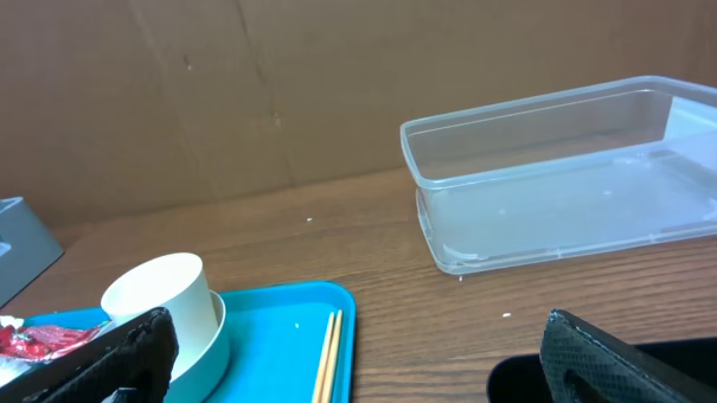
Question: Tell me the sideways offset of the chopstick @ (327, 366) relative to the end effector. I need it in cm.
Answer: In the left-right direction, the chopstick @ (327, 366) is displaced from the claw by 2.4 cm to the left.

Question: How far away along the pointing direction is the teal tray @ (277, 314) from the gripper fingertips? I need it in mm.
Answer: The axial distance from the jaws to the teal tray @ (277, 314) is 216 mm.

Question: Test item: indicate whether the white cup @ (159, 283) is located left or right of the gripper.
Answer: In the photo, the white cup @ (159, 283) is found to the left of the gripper.

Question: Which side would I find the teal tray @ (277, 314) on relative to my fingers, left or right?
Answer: To line up with the teal tray @ (277, 314), the gripper must shift left.

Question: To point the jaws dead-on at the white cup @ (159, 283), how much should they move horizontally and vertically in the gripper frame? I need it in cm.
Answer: The sideways and vertical offset from the gripper's axis to the white cup @ (159, 283) is 16.3 cm to the left and 13.0 cm down.

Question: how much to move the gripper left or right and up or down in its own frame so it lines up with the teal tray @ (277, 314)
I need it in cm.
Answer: The alignment correction needed for the teal tray @ (277, 314) in the gripper frame is 7.8 cm to the left and 19.6 cm down.

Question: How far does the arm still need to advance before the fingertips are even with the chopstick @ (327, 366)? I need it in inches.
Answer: Projected onto the approach axis, the distance from the fingertips to the chopstick @ (327, 366) comes to 5.6 in.

